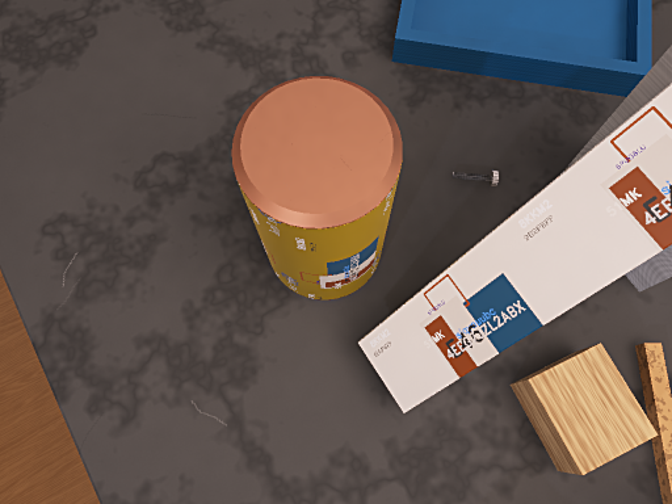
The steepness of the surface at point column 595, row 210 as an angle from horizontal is 49 deg.
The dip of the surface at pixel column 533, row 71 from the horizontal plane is 90 deg.
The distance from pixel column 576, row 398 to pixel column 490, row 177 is 13.5 cm.
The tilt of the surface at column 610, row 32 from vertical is 90 deg.
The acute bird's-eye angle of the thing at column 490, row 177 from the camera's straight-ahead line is 83 deg.
